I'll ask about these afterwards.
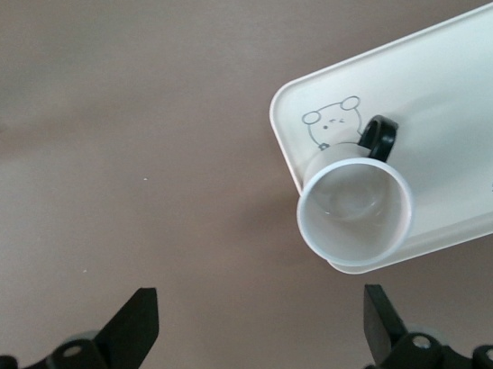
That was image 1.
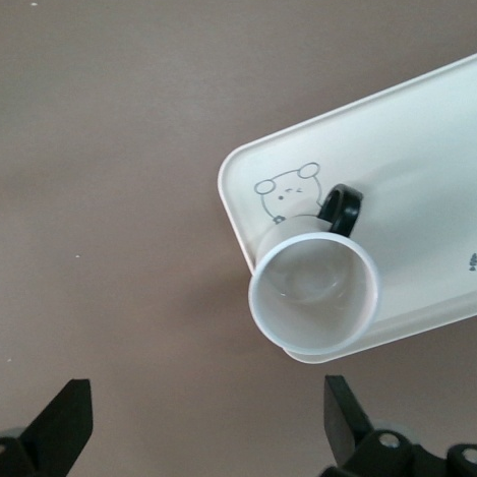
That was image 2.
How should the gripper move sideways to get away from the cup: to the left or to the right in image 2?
left
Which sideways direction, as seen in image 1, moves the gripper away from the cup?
left
